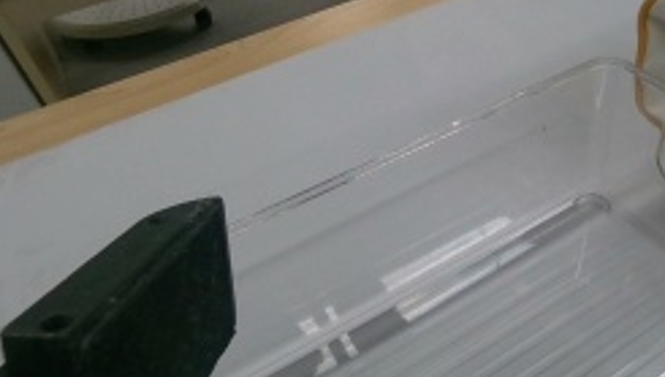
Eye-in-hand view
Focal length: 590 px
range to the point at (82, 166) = 37.9 cm
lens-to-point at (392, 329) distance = 24.3 cm
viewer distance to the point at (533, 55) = 37.6 cm
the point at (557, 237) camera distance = 25.8 cm
